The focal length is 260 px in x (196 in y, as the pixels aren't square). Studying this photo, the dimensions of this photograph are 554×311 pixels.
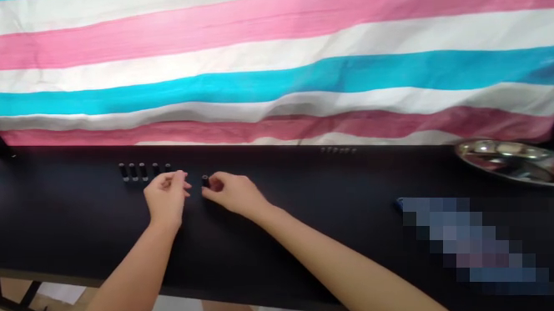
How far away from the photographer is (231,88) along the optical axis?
0.506m

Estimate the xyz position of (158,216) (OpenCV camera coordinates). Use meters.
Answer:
(-0.149, 0.109, 0.330)

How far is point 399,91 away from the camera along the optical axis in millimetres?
577

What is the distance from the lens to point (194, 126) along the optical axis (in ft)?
1.826

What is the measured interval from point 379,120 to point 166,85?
405 millimetres

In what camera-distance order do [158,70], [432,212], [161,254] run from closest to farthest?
[161,254], [158,70], [432,212]

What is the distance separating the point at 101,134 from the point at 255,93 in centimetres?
34.2

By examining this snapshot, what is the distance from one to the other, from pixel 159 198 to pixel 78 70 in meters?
0.324

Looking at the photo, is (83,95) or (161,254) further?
(83,95)

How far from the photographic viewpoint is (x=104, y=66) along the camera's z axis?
0.386 m

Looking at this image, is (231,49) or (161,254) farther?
(231,49)

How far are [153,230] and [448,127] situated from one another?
0.606 metres

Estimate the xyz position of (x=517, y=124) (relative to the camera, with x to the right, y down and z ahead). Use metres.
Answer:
(0.361, -0.064, 0.669)

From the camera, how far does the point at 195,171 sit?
713 millimetres

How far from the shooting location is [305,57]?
0.484m

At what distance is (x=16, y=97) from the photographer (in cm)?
39.8

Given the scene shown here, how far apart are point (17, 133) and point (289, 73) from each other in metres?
0.635

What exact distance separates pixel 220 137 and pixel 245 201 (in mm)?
259

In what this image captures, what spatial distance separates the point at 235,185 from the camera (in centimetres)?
39.8

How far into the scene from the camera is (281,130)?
61.8cm

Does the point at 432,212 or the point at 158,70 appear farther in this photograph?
the point at 432,212

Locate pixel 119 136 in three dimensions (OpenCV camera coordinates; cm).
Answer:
(-33.7, -6.3, 53.1)

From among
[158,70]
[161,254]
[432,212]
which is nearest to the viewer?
[161,254]
